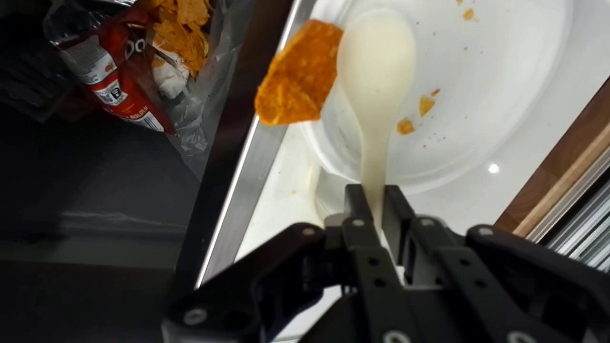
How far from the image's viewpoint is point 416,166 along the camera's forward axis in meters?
0.217

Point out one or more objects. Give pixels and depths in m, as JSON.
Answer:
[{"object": "white plate", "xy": [517, 61], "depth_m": 0.200}, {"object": "pale spoon", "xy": [377, 61], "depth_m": 0.164}, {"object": "red chip bag", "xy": [128, 76], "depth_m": 0.378}]

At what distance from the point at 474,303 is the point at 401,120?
134 millimetres

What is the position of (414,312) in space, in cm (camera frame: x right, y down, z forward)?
(2.6, 3.5, 8.7)

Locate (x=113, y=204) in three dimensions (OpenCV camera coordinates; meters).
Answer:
(-0.223, 0.036, 0.403)

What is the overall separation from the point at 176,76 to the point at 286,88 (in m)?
0.341

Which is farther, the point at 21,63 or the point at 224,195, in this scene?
the point at 21,63

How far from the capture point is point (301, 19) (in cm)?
15.4

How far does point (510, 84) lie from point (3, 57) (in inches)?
20.98

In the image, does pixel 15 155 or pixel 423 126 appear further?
pixel 15 155

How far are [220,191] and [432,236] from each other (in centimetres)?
12.5

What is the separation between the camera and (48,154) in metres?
0.412

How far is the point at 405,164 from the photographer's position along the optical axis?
0.215m

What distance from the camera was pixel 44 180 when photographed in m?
0.390

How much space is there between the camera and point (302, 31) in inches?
6.07

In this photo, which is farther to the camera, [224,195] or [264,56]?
[224,195]

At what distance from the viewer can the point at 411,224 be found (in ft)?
0.421

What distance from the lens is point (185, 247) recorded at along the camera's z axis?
278 millimetres
